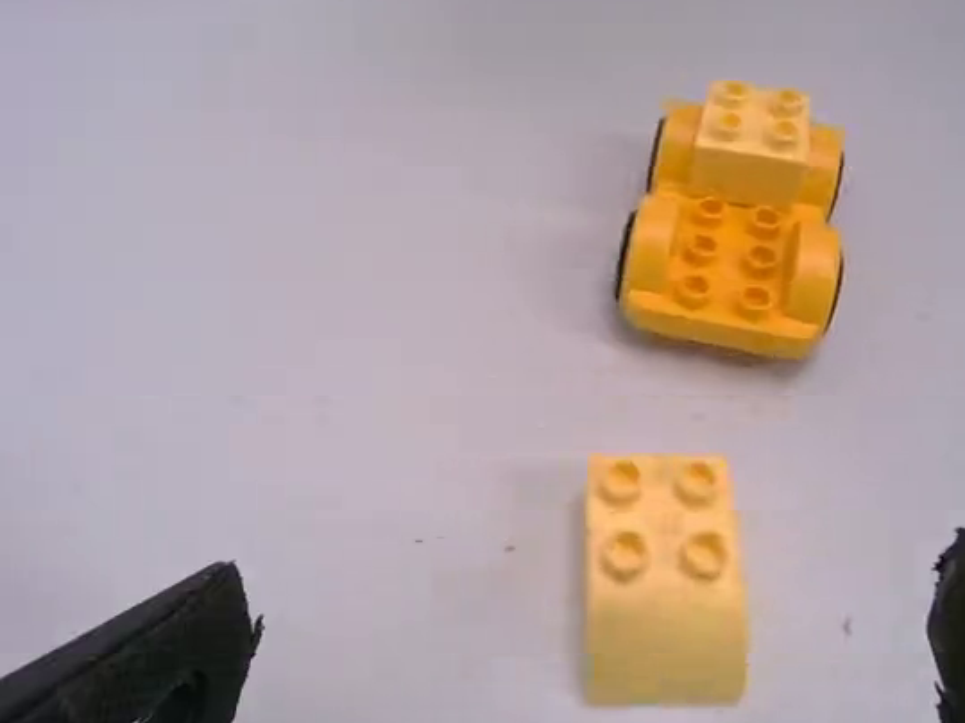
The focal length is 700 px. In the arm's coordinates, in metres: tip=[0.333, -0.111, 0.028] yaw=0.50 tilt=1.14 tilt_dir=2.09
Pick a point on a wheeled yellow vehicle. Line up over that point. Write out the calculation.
Wheeled yellow vehicle: pixel (738, 229)
Spot straight below the gripper: (608, 708)
Offset right in the image ≈ 0.042 m
Offset up in the image ≈ 0.122 m
Image right, in the arm's axes = (cos(yaw), sin(yaw)) = (cos(0.50), sin(0.50)) = (0.878, 0.479)
Image up, in the arm's axes = (-sin(yaw), cos(yaw)) = (-0.479, 0.878)
Move = offset right × image right + offset up × image up = 0.042 × (0.878, 0.479) + 0.122 × (-0.479, 0.878) = (-0.022, 0.127) m
New position = tip + move = (0.333, -0.111) + (-0.022, 0.127) = (0.311, 0.016) m
Length of the move = √((-0.022)² + 0.127²) = 0.129 m
Lined up before the move (within 0.02 m)? 0.129 ≥ 0.02, so no
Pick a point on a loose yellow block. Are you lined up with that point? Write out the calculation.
Loose yellow block: pixel (663, 580)
Spot straight below the gripper: (608, 708)
Offset right in the image ≈ 0.012 m
Offset up in the image ≈ 0.021 m
Image right, in the arm's axes = (cos(yaw), sin(yaw)) = (cos(0.50), sin(0.50)) = (0.878, 0.479)
Image up, in the arm's axes = (-sin(yaw), cos(yaw)) = (-0.479, 0.878)
Move = offset right × image right + offset up × image up = 0.012 × (0.878, 0.479) + 0.021 × (-0.479, 0.878) = (0.000, 0.024) m
New position = tip + move = (0.333, -0.111) + (0.000, 0.024) = (0.333, -0.087) m
Length of the move = √(0.000² + 0.024²) = 0.024 m
Lined up (within 0.02 m)? 0.024 ≥ 0.02, so no
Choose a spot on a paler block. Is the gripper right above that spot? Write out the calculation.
Paler block: pixel (752, 151)
Spot straight below the gripper: (608, 708)
Offset right in the image ≈ 0.046 m
Offset up in the image ≈ 0.137 m
Image right, in the arm's axes = (cos(yaw), sin(yaw)) = (cos(0.50), sin(0.50)) = (0.878, 0.479)
Image up, in the arm's axes = (-sin(yaw), cos(yaw)) = (-0.479, 0.878)
Move = offset right × image right + offset up × image up = 0.046 × (0.878, 0.479) + 0.137 × (-0.479, 0.878) = (-0.025, 0.142) m
New position = tip + move = (0.333, -0.111) + (-0.025, 0.142) = (0.308, 0.031) m
Length of the move = √((-0.025)² + 0.142²) = 0.144 m
Lined up (within 0.02 m)? 0.144 ≥ 0.02, so no
